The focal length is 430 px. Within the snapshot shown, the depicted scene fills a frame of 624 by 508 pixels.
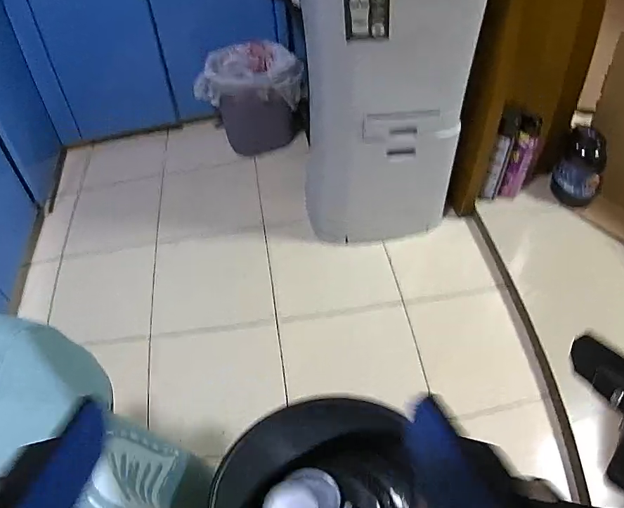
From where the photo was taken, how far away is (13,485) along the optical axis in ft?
0.20

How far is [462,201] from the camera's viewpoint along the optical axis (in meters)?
1.14

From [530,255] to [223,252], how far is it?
0.81 metres

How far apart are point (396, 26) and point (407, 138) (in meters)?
0.27

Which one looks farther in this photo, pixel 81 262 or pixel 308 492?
pixel 81 262

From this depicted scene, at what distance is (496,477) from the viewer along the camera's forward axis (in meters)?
0.08

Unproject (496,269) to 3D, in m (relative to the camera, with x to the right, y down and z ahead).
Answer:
(0.486, 0.033, 1.066)

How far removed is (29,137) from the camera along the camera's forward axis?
3.694 ft

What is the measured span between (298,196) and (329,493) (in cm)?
87.2

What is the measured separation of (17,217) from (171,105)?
0.65 m

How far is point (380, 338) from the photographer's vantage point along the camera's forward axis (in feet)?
3.11

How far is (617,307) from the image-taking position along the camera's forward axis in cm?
94.7

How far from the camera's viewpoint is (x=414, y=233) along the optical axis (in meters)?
1.14

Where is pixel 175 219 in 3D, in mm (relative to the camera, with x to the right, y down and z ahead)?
(-385, -101, 1188)

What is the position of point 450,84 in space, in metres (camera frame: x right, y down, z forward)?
(0.290, -0.348, 0.811)

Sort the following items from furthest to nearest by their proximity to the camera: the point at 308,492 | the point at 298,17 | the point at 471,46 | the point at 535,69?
the point at 298,17, the point at 535,69, the point at 471,46, the point at 308,492

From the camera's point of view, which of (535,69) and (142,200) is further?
(142,200)

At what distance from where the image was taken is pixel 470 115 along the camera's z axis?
0.96 metres

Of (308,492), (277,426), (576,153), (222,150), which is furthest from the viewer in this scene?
(222,150)

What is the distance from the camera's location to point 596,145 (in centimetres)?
102.7

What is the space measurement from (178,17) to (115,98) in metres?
0.37

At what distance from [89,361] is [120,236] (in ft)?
2.77

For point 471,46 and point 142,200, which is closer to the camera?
point 471,46
